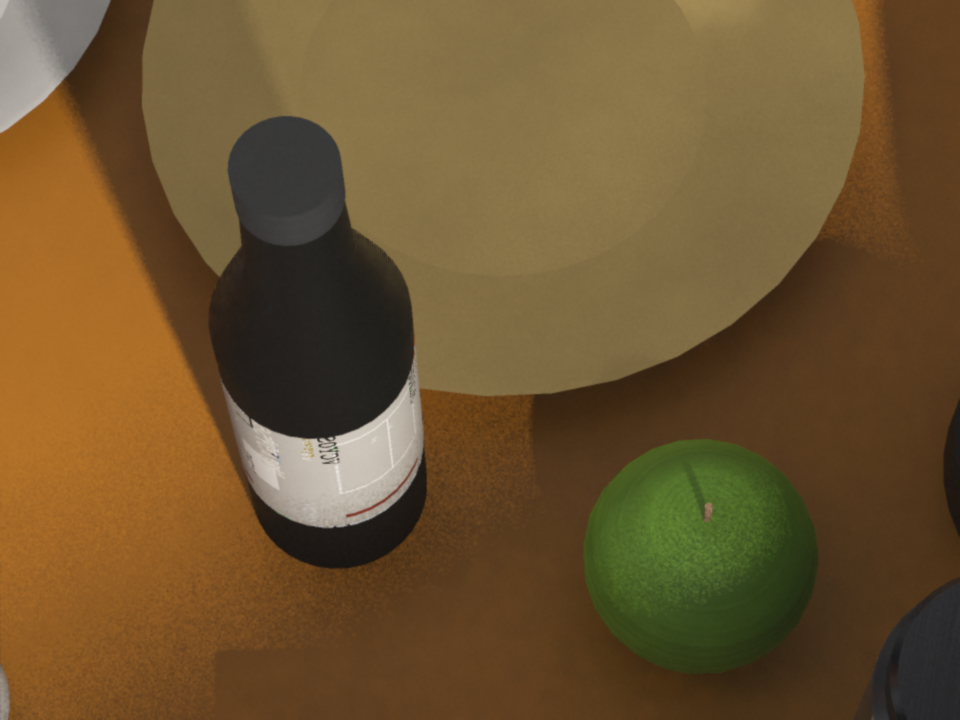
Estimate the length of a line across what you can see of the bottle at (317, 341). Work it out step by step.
Real size ≈ 5.8 cm
Opposite edges: (214, 352), (413, 332)
Size in pixels = sqrt((413 - 214)^2 + (352 - 332)^2) = 200 px
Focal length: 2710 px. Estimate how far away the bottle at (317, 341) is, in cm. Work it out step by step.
Depth = focal length * real size / size in pixels = 2710 * 5.8 / 200 = 78.6 cm
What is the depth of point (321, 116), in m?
0.98
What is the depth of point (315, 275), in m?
0.74
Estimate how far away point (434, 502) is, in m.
0.92
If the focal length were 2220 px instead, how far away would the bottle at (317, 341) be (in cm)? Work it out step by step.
Depth = focal length * real size / size in pixels = 2220 * 5.8 / 200 = 64.4 cm
